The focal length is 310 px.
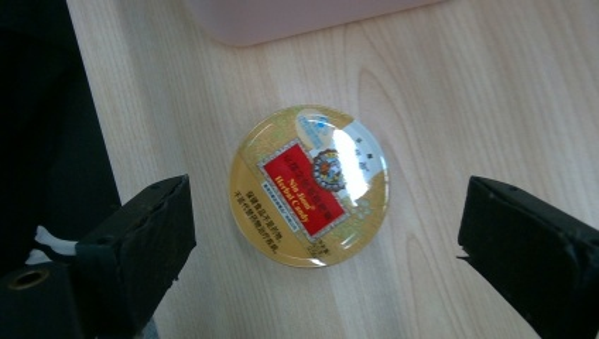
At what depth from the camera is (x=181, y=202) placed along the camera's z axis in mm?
86

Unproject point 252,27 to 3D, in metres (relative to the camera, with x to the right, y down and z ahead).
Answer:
(-0.021, -0.064, 0.139)

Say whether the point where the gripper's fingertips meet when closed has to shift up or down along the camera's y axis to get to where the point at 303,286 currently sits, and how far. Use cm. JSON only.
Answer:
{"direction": "down", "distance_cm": 5.2}

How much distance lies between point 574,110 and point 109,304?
224mm

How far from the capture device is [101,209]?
0.221 metres

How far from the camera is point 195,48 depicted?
0.503ft

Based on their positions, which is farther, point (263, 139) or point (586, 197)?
point (586, 197)

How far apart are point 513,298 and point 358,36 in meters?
0.135

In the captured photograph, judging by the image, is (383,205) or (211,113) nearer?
(383,205)

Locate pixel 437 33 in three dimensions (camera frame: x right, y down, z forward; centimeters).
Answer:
(7.4, -7.3, 16.3)

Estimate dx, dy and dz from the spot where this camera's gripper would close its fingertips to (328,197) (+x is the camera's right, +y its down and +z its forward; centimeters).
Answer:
(0.4, 0.5, 1.8)

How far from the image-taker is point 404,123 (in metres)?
0.160

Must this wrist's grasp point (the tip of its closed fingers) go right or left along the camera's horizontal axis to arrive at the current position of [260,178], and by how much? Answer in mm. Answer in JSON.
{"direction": "left", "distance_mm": 25}

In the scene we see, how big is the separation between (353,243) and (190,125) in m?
0.096

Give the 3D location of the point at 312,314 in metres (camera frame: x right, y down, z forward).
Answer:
(0.007, 0.073, 0.153)

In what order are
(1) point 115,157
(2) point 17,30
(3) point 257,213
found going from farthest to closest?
(2) point 17,30
(1) point 115,157
(3) point 257,213

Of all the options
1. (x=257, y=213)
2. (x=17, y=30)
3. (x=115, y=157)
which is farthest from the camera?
(x=17, y=30)

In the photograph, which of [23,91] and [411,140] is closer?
[411,140]

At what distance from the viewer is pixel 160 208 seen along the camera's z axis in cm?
7.6

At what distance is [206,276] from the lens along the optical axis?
0.491ft

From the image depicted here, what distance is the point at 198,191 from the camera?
0.495ft

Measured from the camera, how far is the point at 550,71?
0.167 metres

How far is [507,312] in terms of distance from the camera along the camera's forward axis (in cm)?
16.1

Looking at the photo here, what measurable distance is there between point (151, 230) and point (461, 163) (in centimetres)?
15.1

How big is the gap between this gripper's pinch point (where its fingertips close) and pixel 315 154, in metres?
0.022

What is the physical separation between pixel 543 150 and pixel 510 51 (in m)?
0.056

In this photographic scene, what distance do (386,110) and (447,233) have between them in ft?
0.235
